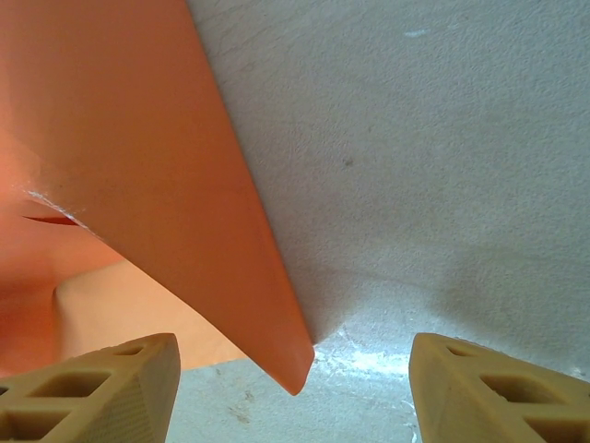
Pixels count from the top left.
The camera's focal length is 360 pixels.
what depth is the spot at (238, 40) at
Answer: About 0.119m.
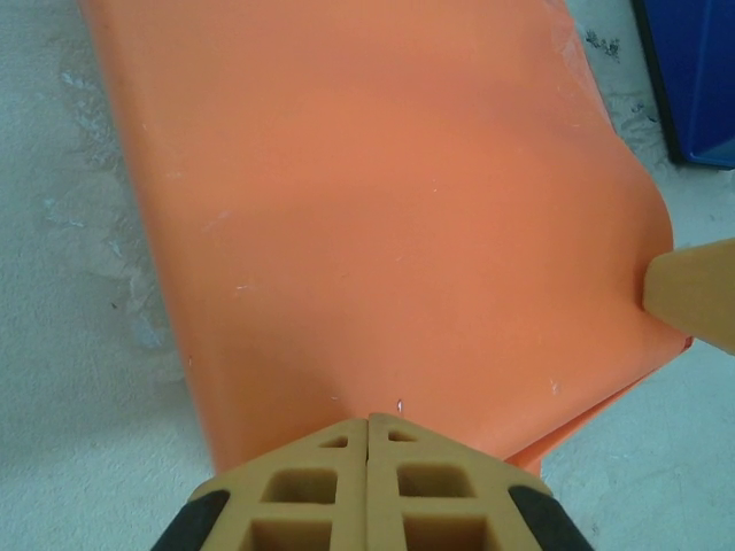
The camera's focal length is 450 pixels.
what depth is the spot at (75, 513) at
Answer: About 0.131m.
